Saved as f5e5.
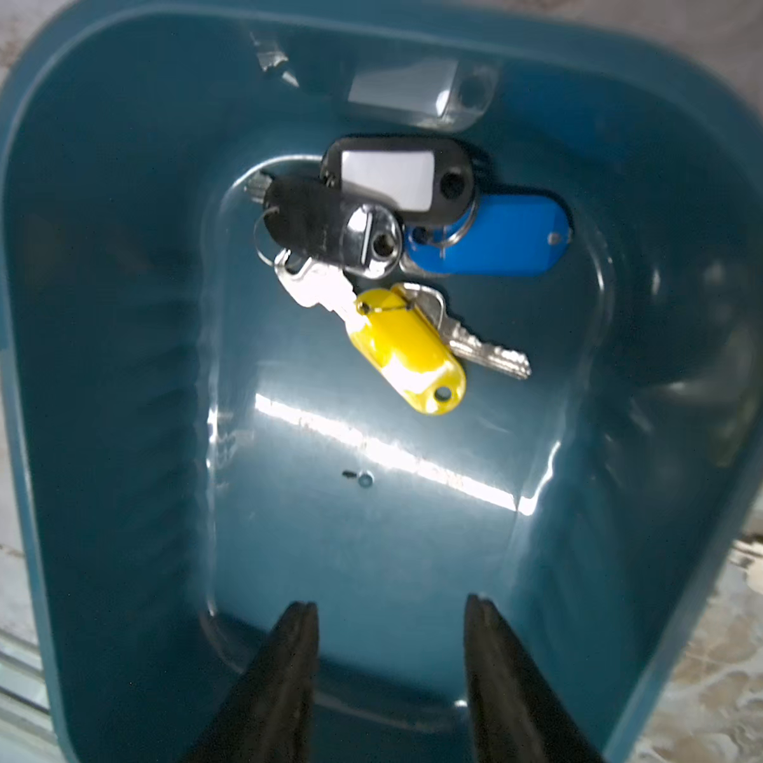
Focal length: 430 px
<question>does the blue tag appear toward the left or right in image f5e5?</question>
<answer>Right.</answer>
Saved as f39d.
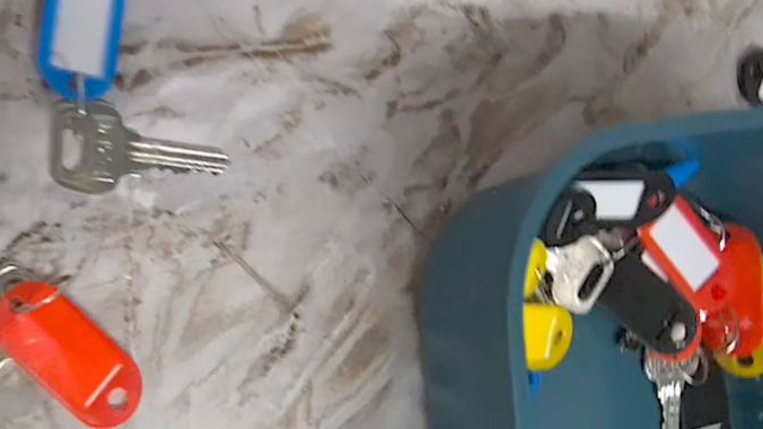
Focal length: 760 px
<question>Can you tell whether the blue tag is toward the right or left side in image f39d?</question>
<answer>Left.</answer>
